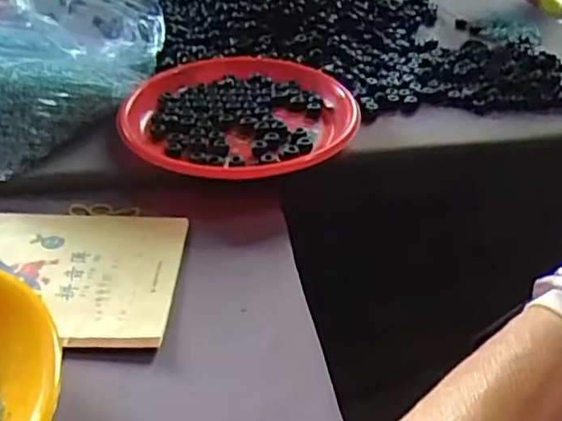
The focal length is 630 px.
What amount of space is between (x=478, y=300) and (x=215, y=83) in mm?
397

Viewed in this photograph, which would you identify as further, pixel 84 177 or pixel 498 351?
pixel 84 177

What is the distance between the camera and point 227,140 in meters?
0.602

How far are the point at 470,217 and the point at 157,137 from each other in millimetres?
342

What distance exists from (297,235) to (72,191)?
0.749 feet

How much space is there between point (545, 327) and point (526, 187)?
39.5 cm

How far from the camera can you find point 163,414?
38.1 centimetres

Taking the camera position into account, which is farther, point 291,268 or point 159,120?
point 159,120

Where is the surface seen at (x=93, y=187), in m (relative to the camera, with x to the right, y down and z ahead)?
(-0.174, -0.021, 0.575)

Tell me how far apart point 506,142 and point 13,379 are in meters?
0.504

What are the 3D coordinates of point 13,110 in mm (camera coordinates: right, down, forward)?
(-243, -91, 560)

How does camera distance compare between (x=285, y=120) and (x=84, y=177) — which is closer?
(x=84, y=177)

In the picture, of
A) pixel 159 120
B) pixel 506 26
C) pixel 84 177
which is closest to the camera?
pixel 84 177

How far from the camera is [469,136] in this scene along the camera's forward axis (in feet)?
2.089

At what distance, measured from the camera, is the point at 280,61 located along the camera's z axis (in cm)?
70.5

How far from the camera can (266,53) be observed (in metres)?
0.737

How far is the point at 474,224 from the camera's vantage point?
2.255ft

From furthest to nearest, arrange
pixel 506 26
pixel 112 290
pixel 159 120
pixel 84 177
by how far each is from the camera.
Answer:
1. pixel 506 26
2. pixel 159 120
3. pixel 84 177
4. pixel 112 290

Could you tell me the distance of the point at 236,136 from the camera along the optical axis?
1.990 ft

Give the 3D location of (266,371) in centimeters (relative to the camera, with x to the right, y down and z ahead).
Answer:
(-1.0, 10.5, 40.8)

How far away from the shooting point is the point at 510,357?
308 mm

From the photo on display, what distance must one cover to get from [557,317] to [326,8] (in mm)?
585

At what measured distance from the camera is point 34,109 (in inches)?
22.39
